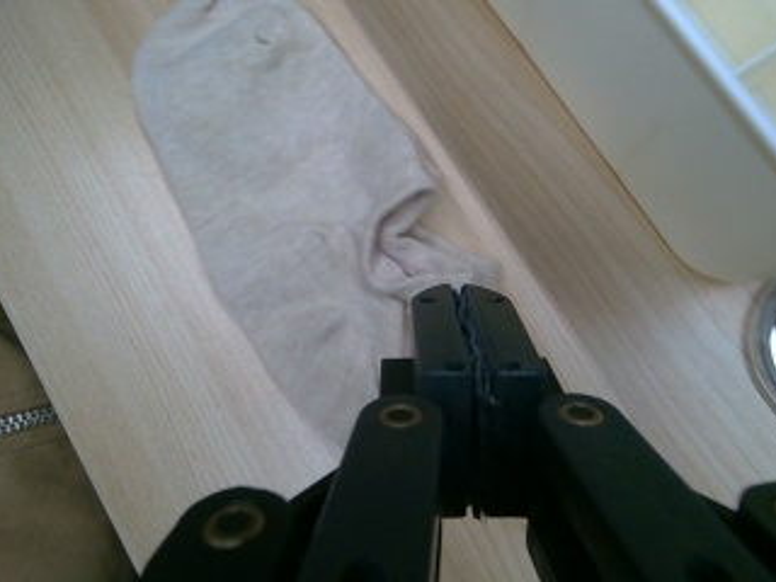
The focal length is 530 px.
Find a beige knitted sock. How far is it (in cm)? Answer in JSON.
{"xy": [304, 185], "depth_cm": 19.2}
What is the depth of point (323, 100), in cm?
19.6
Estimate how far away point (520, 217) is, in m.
0.186
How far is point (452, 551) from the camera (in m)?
0.172
